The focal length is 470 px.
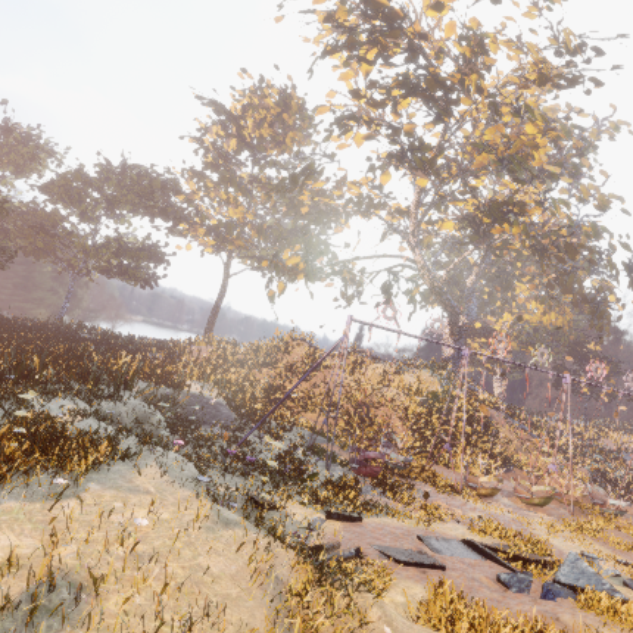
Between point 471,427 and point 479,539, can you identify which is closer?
point 479,539

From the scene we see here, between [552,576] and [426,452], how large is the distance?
1363 cm

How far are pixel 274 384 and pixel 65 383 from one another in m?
16.7

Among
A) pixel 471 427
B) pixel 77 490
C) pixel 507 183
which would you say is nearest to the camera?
pixel 77 490

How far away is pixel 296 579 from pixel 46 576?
11.2 feet

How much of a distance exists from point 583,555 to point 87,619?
15.7m

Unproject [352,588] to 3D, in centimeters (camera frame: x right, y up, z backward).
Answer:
(62, -463, -850)

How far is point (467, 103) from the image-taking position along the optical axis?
27.3 meters

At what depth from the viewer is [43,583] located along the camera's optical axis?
6.25 meters

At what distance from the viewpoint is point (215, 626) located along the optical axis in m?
6.37

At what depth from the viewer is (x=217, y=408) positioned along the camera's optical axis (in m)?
22.9

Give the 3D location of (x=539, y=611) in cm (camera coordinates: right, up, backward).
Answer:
(478, -626, -1062)

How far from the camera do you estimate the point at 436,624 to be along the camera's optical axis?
8955 millimetres

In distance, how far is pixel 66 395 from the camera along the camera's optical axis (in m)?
15.9

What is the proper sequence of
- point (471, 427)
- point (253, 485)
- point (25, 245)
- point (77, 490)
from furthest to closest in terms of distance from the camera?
point (25, 245) > point (471, 427) > point (253, 485) > point (77, 490)

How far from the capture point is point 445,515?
1605 cm

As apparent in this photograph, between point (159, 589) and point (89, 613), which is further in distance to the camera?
point (159, 589)

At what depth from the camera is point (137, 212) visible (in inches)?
1957

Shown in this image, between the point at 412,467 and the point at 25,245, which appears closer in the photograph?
the point at 412,467

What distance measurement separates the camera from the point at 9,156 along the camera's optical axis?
47.3 meters

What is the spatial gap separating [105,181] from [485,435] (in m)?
41.6

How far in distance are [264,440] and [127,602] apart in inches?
600

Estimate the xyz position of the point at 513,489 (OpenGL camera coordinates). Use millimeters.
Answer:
(9262, -8026, -22892)
